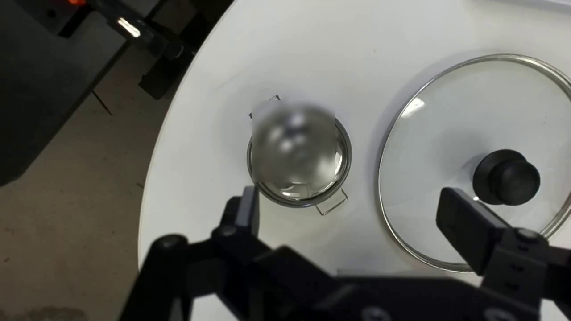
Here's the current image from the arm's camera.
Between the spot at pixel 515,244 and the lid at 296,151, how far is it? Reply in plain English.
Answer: Roughly 20 cm in a straight line.
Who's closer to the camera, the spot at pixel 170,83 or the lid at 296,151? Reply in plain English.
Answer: The lid at 296,151.
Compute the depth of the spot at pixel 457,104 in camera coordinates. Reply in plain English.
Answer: It's about 35 cm away.
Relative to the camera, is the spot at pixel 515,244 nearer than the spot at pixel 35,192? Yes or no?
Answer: Yes
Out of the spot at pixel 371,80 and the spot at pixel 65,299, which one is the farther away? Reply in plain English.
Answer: The spot at pixel 65,299.
